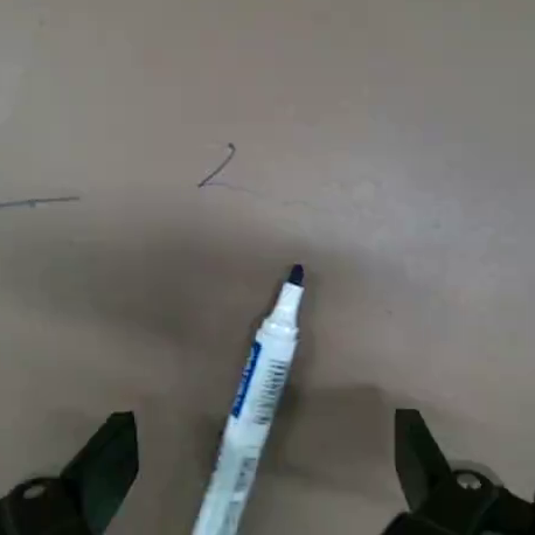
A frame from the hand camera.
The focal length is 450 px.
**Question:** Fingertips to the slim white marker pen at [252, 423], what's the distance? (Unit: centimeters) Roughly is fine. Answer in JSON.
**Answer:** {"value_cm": 1}

